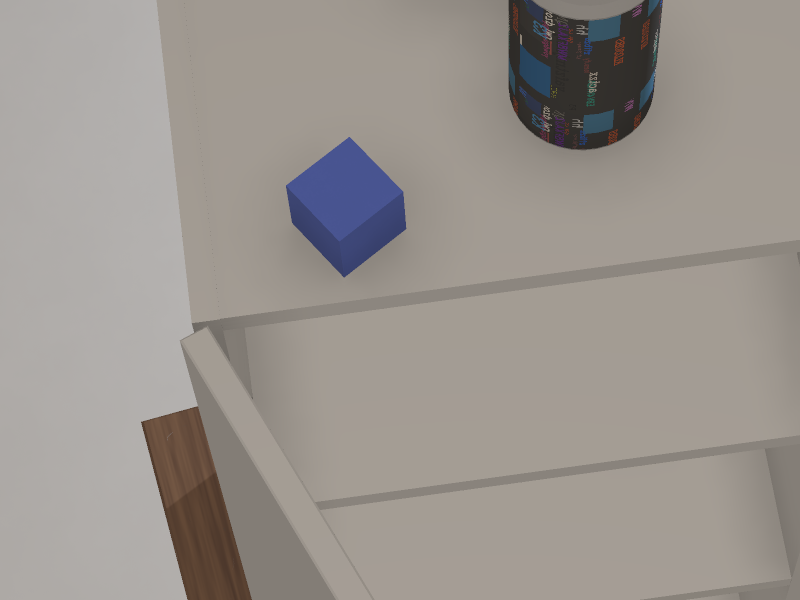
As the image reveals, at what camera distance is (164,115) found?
2.740m

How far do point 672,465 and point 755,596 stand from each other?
0.178m

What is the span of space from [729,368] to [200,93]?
355mm

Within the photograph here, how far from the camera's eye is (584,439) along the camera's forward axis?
1389mm

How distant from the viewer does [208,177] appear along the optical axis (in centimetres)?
119.2

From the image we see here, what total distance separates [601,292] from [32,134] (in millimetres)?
1411

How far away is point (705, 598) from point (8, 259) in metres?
1.059

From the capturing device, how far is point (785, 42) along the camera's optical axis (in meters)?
1.210

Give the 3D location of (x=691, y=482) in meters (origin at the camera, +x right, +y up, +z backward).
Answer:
(0.181, -0.113, -1.632)

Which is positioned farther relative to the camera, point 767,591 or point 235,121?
point 767,591

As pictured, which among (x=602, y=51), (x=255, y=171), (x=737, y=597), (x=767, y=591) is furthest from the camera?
(x=737, y=597)

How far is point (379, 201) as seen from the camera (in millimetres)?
1142

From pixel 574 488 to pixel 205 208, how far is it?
1.688ft

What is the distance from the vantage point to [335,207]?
1.142m

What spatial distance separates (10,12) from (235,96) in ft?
5.383

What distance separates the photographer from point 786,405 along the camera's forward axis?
1393 mm

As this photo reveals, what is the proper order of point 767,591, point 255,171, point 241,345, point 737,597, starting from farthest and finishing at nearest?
point 737,597
point 767,591
point 241,345
point 255,171

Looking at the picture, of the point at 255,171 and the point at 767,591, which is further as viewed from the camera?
the point at 767,591

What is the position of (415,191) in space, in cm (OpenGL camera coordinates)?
(0.7, 4.9, -118.5)

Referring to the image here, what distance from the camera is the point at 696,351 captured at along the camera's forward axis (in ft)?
4.619

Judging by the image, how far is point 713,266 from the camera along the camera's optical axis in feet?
4.687

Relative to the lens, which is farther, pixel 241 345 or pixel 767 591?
pixel 767 591

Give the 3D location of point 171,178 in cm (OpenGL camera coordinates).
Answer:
(-23.5, 12.5, -270.9)
